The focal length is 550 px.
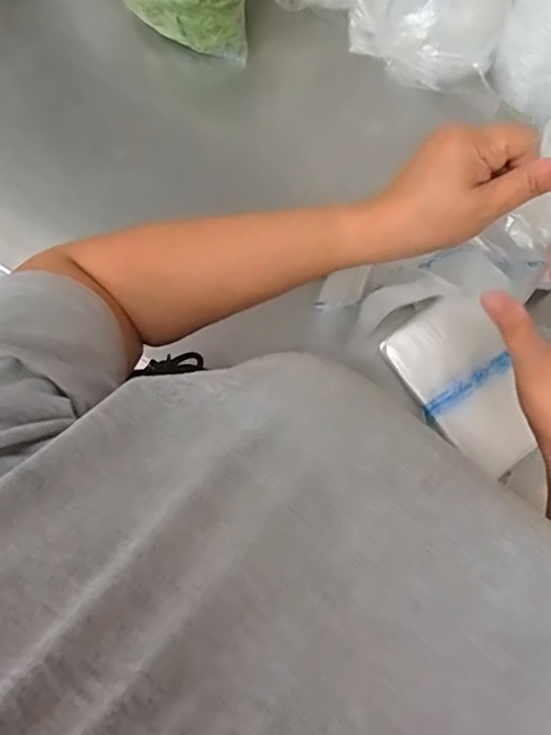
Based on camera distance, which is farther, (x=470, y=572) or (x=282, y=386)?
(x=282, y=386)

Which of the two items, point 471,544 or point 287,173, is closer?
point 471,544

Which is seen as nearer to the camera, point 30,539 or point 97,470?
point 30,539

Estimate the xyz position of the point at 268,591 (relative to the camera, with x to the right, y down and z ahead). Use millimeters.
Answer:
(-1, 77, 207)

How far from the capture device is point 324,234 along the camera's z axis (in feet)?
1.119

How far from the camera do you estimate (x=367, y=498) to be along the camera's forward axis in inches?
9.69

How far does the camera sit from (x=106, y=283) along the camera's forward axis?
1.183 ft

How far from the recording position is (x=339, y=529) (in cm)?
23.3

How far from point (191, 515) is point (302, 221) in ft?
0.660

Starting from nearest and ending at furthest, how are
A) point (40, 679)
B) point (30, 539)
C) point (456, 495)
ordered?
point (40, 679), point (30, 539), point (456, 495)

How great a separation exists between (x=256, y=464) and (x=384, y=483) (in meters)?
0.059

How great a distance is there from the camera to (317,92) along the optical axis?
0.692m

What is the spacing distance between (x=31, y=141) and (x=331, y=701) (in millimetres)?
663

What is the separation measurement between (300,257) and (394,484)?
0.528ft

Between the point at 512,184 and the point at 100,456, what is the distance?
0.252 meters

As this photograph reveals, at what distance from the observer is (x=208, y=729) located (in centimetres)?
17.5

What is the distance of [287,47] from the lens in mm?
652

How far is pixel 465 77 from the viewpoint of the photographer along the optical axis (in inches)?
22.25

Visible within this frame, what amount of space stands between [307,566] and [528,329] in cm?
20.3

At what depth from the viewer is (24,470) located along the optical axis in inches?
8.00

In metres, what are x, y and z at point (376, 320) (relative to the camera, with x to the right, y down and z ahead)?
(0.098, -0.047, 0.516)

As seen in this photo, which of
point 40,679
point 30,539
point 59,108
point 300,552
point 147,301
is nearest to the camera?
point 40,679

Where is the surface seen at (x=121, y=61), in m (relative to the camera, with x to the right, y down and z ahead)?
(-0.191, -0.381, 0.651)
